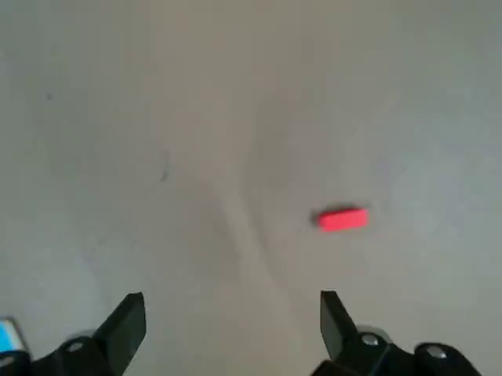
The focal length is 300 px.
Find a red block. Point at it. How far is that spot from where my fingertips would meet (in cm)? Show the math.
Where the fingertips would meet: at (235, 295), depth ≈ 15.6 cm
Red block: at (351, 218), depth ≈ 21.3 cm
Ahead = object depth - fingertip depth = 21.3 - 15.6 = 5.7 cm
Right of the fingertips ≈ 7.8 cm
Down from the fingertips ≈ -3.4 cm
Straight-line distance = √(ahead² + right² + down²) = √(5.7² + 7.8² + (-3.4)²) = 10.2 cm
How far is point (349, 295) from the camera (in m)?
0.230
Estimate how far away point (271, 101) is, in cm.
21.7
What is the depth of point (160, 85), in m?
0.217
